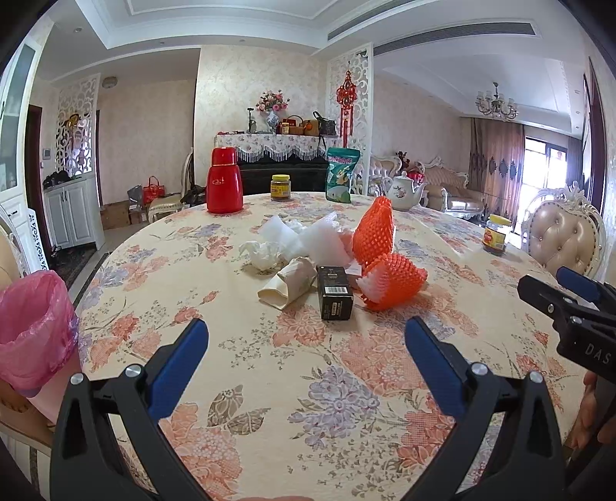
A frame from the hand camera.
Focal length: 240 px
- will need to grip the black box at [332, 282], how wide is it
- 43 millimetres wide.
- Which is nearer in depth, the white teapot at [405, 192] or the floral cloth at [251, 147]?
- The white teapot, I think.
